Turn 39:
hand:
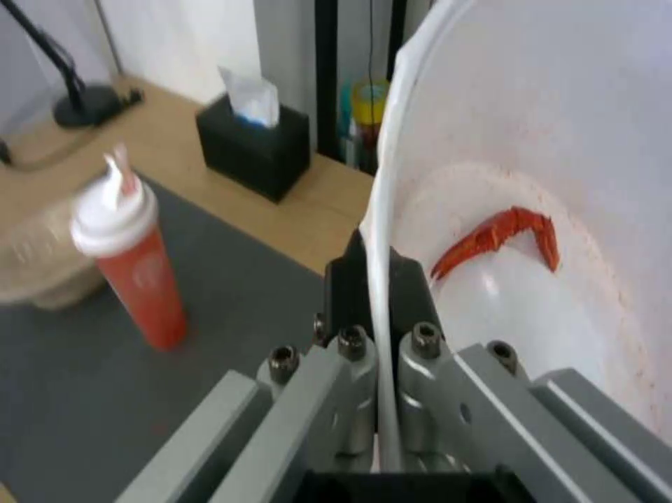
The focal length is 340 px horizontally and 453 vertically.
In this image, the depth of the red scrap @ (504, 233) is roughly 19.4 cm.
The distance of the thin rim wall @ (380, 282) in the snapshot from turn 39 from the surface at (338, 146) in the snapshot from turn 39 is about 93.6 cm.
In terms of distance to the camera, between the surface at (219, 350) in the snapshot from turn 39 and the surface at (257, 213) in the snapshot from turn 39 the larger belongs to the surface at (257, 213) in the snapshot from turn 39.
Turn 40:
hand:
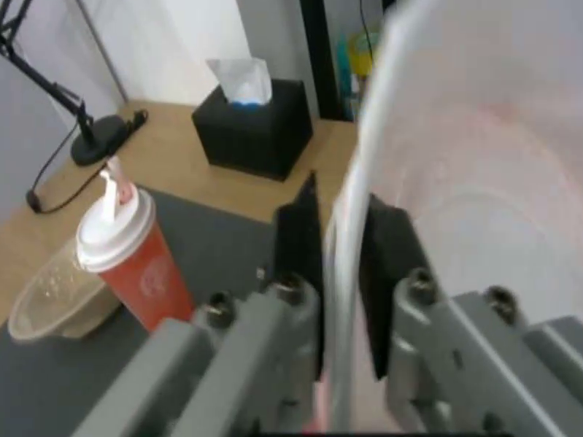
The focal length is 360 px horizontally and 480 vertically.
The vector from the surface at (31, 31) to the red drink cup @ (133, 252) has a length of 105.8 cm.
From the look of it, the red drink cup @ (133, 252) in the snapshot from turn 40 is 39.9 cm from the camera.
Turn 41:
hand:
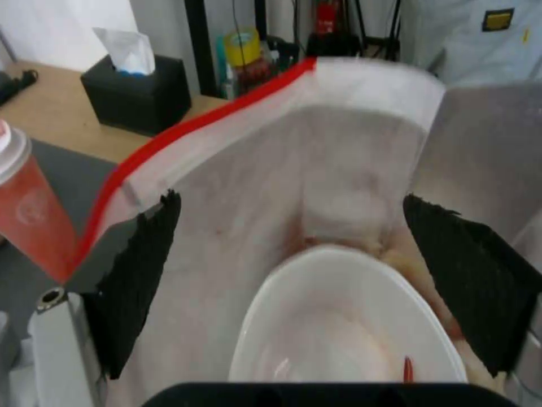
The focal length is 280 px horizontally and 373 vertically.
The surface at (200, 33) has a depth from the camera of 81.2 cm.
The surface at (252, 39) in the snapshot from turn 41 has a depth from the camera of 90.4 cm.
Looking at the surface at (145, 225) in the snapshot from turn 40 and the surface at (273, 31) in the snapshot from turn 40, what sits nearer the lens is the surface at (145, 225) in the snapshot from turn 40.
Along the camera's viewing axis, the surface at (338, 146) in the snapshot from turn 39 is 101.1 cm out.
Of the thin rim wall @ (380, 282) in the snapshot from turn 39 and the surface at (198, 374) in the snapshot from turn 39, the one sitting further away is the surface at (198, 374) in the snapshot from turn 39.
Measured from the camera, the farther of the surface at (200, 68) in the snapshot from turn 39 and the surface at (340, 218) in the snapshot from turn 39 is the surface at (200, 68) in the snapshot from turn 39.
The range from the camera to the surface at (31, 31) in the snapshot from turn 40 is 110.7 cm.
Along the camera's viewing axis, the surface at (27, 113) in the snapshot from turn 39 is 114.8 cm out.
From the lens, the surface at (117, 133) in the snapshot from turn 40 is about 93.6 cm away.
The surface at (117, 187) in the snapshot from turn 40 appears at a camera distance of 40.5 cm.
